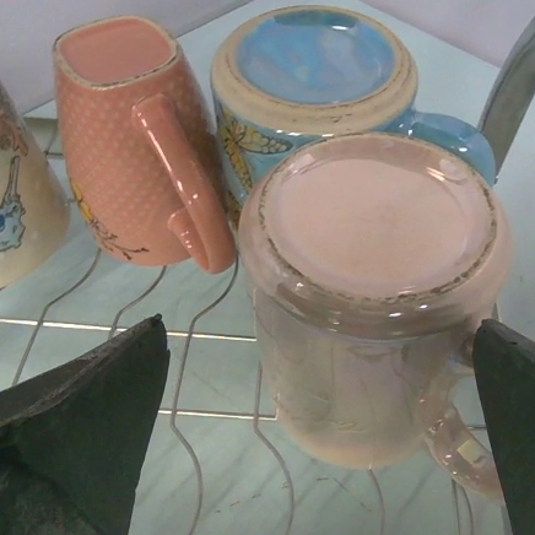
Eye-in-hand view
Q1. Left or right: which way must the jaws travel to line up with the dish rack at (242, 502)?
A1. left

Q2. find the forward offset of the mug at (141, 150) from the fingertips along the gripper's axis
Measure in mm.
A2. about 104 mm

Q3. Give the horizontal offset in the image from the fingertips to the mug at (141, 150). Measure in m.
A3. left by 0.077 m

